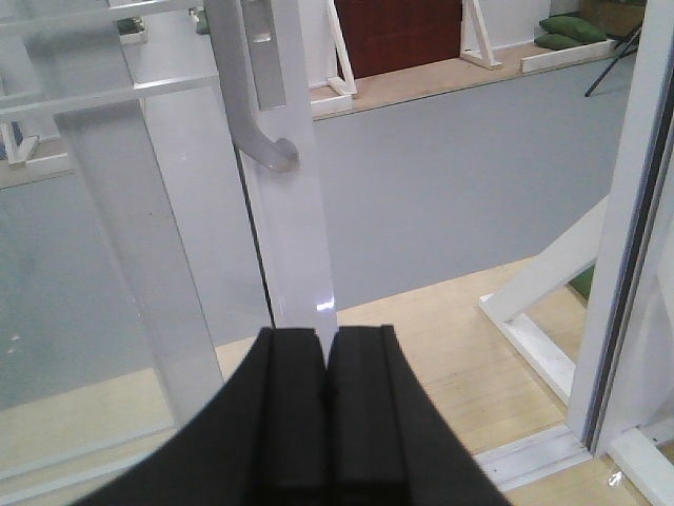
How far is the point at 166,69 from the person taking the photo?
47.2 cm

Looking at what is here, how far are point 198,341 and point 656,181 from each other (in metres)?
0.631

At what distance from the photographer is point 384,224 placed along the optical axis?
1.869 metres

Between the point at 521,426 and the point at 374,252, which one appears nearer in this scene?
the point at 521,426

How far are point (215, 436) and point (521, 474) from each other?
3.513 ft

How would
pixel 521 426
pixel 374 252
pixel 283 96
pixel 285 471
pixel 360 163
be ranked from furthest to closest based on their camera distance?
pixel 360 163
pixel 374 252
pixel 521 426
pixel 283 96
pixel 285 471

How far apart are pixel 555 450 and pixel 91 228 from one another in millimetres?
943

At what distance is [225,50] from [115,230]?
214 millimetres

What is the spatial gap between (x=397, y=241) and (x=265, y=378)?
66.62 inches

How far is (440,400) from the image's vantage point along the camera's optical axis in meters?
1.162

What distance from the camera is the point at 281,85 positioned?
0.487 meters

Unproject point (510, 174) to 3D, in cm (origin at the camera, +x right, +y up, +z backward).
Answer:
(73.8, 23.4, -211.1)

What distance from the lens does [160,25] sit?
1.482ft

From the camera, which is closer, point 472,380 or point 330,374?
point 330,374

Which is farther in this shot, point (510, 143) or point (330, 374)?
point (510, 143)

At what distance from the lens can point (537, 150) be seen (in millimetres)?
2280

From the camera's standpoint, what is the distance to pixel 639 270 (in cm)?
77.4

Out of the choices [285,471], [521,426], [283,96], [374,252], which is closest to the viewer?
[285,471]

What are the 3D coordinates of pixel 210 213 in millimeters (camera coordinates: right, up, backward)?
(-127, 20, -559)

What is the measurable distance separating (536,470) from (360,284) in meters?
0.725

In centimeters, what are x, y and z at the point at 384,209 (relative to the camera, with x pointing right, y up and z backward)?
(21.6, 8.6, -195.8)

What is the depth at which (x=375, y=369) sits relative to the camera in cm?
9.5

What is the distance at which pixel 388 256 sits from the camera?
169.8 cm
